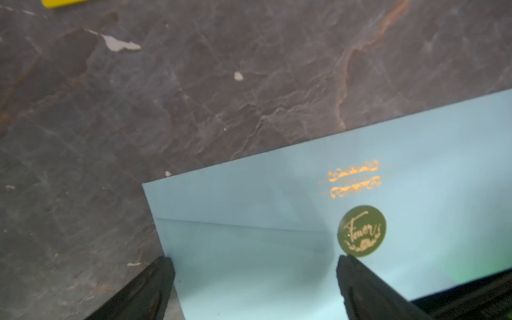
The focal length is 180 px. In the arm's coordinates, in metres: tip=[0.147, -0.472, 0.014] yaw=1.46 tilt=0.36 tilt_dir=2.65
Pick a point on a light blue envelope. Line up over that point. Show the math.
Light blue envelope: pixel (249, 207)
Going straight down, the gripper lands at: (253, 256)
Error right in the picture ≈ -0.001 m
Error up in the picture ≈ 0.027 m
Picture right, in the arm's axes = (cos(yaw), sin(yaw)) = (cos(1.46), sin(1.46)) = (0.111, 0.994)
Picture up, in the arm's axes = (-sin(yaw), cos(yaw)) = (-0.994, 0.111)
Move = error right × picture right + error up × picture up = -0.001 × (0.111, 0.994) + 0.027 × (-0.994, 0.111) = (-0.027, 0.002) m
Goal = tip + move = (0.147, -0.472) + (-0.027, 0.002) = (0.120, -0.470) m
Length of the move = √((-0.027)² + 0.002²) = 0.027 m
Lined up before moving (within 0.02 m)? 0.027 ≥ 0.02, so no
